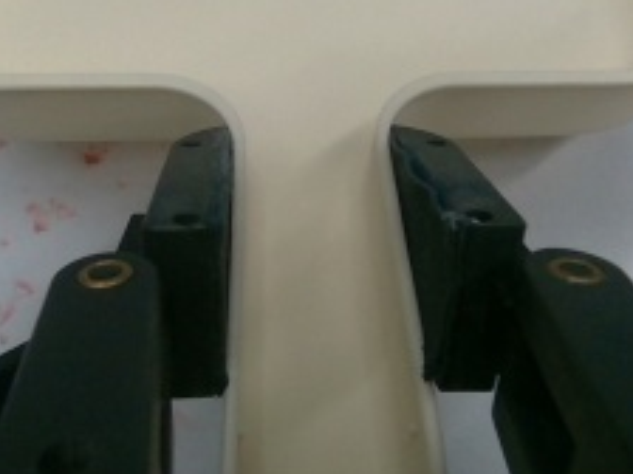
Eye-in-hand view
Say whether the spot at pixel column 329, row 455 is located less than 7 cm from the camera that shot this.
Nope
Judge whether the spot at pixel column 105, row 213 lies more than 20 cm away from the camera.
Nope
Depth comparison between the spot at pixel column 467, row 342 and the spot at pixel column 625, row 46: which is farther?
The spot at pixel column 625, row 46
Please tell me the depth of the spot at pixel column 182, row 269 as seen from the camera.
7.5 cm
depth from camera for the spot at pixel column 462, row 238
7.6 cm
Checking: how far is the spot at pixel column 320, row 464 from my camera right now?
9.2 cm
